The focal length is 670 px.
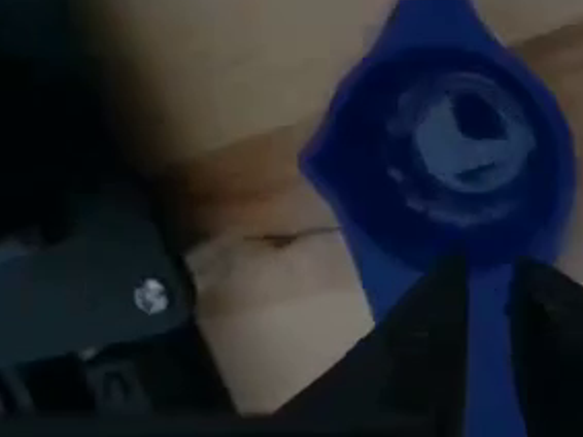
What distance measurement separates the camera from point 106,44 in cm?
19.2

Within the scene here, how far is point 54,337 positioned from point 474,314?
115mm

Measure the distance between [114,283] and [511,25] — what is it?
118 millimetres

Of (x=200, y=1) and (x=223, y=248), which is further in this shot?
(x=223, y=248)

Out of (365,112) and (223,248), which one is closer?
(365,112)

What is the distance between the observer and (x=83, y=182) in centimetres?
18.1

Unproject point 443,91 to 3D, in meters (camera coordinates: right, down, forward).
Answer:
(0.031, -0.026, 0.132)

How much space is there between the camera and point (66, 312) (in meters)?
0.192

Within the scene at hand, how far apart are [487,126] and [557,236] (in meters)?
0.026

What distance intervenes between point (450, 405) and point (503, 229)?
7.4cm

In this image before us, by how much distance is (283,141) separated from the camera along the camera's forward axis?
0.175m

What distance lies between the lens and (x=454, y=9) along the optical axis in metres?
0.118

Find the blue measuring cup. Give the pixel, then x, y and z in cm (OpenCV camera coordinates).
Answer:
[450,153], at (3.3, -1.4, 13.7)

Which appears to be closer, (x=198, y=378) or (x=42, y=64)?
(x=42, y=64)

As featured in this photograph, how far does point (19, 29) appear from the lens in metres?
0.173

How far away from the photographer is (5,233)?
0.188 metres

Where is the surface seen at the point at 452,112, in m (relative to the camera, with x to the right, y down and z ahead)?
(0.033, -0.022, 0.134)

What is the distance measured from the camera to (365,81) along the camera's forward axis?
13.0 cm
